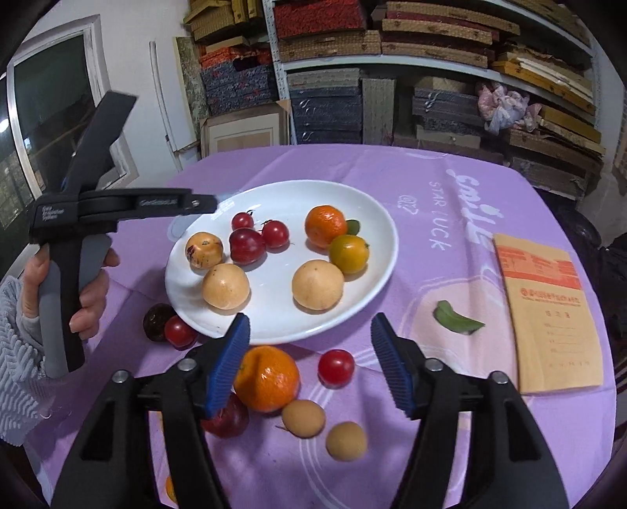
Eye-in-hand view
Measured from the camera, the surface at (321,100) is 110.5cm away.
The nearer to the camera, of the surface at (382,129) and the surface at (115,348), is the surface at (115,348).
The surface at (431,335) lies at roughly 17.8cm from the camera.
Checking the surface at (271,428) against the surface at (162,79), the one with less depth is the surface at (271,428).
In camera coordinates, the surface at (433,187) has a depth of 36.6cm.
